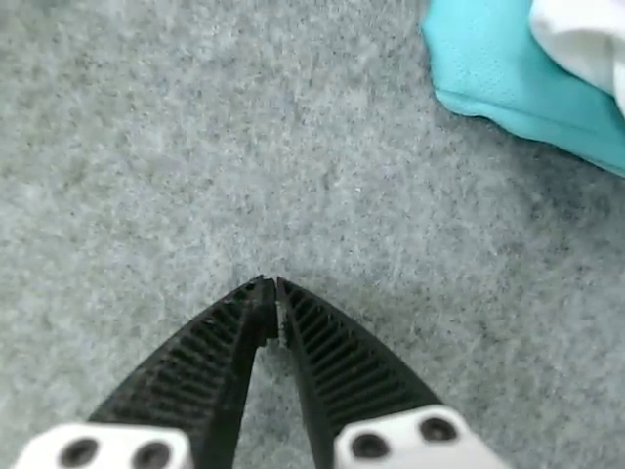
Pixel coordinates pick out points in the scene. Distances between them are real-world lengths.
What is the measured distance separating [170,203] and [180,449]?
7.9 centimetres

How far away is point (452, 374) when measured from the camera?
13.9cm

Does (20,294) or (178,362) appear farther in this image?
(20,294)

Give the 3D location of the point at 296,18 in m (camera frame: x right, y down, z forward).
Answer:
(-0.003, -0.067, 0.141)

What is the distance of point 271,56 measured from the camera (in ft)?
0.459

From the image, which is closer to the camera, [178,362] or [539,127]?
[178,362]

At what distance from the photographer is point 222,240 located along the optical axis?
0.136 metres

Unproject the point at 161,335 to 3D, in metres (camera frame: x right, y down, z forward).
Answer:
(-0.043, 0.032, 0.132)

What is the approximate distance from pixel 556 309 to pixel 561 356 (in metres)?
0.015

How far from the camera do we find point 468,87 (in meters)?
0.130

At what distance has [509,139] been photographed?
145 mm

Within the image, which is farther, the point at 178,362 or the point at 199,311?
the point at 199,311

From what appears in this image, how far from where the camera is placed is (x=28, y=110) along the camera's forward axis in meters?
0.133

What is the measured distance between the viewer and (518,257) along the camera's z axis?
0.470ft

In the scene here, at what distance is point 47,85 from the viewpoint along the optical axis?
0.134 meters

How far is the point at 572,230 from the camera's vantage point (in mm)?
145

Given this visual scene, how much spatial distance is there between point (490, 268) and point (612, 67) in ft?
0.210

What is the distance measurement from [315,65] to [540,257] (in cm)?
9.5

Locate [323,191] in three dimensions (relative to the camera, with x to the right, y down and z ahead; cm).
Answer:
(0.5, -1.2, 13.9)

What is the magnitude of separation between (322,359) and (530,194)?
0.092m

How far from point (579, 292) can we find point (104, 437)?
0.142 m
